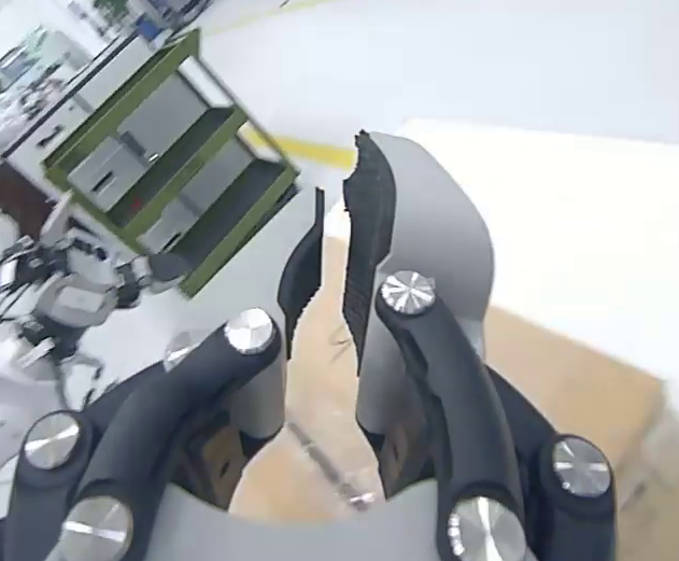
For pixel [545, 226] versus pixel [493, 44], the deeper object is pixel [493, 44].
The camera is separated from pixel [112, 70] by 182 cm.
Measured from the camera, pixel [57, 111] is 180 cm away.
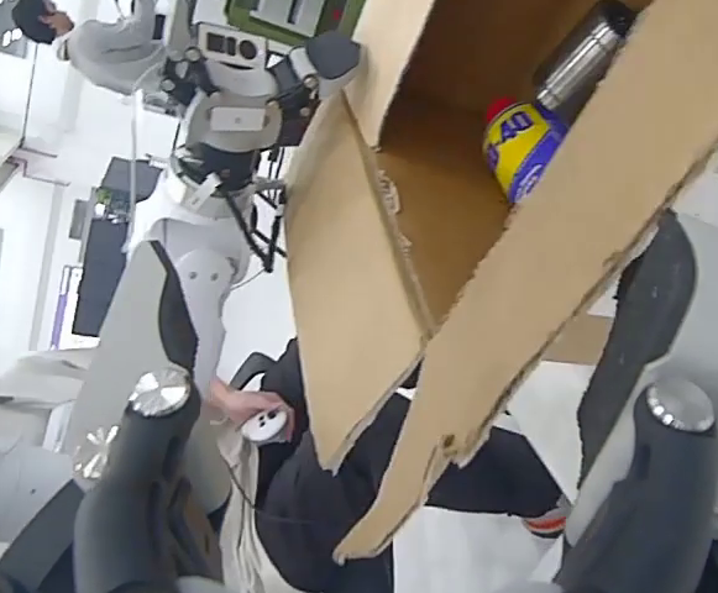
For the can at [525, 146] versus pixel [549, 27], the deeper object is pixel [549, 27].
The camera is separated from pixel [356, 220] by 38 cm.
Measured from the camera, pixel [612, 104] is 19 cm away.
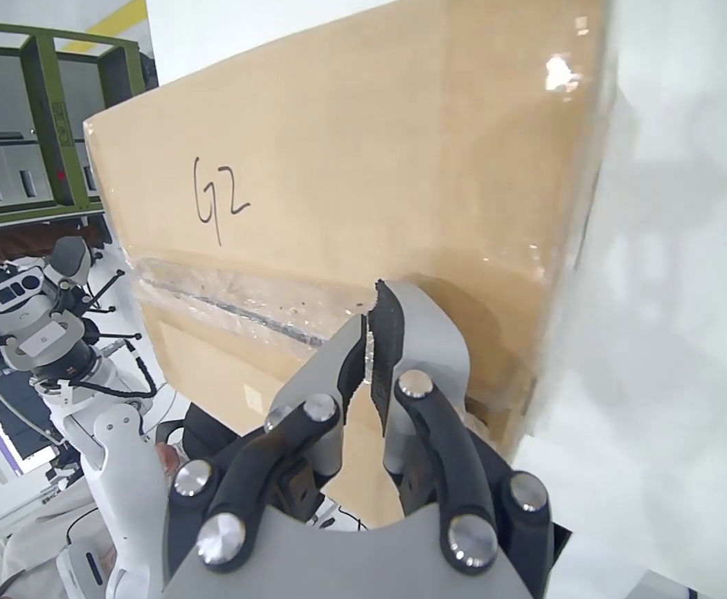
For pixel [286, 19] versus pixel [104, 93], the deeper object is pixel [104, 93].
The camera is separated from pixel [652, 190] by 19 cm.
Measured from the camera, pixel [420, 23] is 11 cm away.
